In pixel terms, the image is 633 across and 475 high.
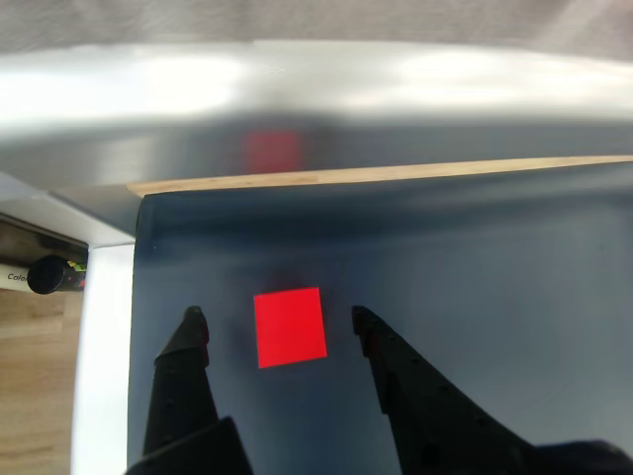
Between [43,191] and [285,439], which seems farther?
[285,439]

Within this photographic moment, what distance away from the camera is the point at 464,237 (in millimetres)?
162

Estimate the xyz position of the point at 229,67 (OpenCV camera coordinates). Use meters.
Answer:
(-0.021, -0.044, 0.063)

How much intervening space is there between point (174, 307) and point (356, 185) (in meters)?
0.132

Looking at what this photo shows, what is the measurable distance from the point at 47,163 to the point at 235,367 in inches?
4.49

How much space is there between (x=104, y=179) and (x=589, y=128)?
0.174 m

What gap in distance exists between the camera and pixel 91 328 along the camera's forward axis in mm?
128

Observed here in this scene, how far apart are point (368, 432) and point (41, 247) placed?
977mm

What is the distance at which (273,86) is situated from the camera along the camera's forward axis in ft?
0.213

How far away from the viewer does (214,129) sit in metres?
0.068

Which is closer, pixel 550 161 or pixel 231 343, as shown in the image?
pixel 231 343

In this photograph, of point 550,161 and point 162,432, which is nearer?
point 162,432

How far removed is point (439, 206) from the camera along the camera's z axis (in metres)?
0.166

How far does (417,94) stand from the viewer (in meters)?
0.071

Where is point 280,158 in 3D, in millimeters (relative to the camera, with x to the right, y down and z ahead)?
(-10, -27, 83)

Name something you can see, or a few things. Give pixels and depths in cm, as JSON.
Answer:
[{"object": "small red cube", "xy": [289, 328], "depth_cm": 10.8}]

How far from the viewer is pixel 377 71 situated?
0.068 metres

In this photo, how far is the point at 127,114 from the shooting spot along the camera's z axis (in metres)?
0.062
